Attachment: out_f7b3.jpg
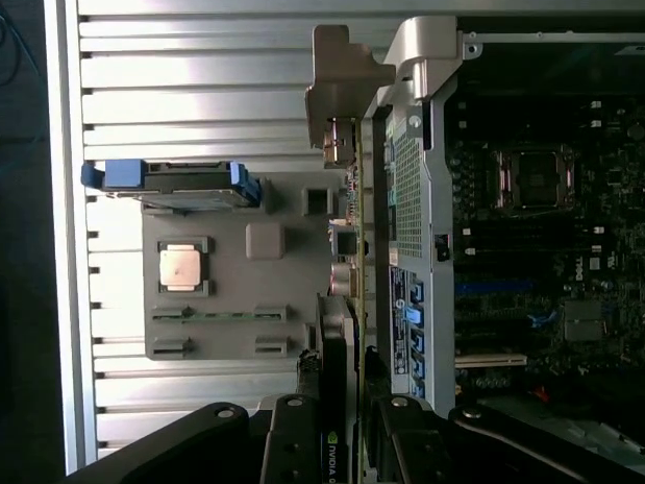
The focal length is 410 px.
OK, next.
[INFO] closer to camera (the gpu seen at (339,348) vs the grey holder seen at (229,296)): the gpu
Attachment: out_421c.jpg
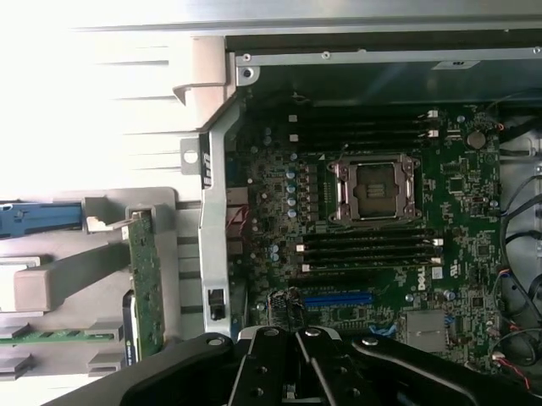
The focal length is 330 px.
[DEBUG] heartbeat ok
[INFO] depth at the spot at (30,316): 36.2 centimeters
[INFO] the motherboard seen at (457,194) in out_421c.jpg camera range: 36.6 centimeters
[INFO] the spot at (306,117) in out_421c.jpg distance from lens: 34.7 centimeters
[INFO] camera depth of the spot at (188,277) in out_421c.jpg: 37.8 centimeters
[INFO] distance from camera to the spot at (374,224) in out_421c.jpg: 36.1 centimeters
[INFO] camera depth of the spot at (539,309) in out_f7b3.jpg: 45.7 centimeters
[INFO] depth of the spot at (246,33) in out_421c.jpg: 36.8 centimeters
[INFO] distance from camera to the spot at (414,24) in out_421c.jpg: 37.3 centimeters
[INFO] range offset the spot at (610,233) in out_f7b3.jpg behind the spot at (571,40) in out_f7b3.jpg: 15.5 centimeters
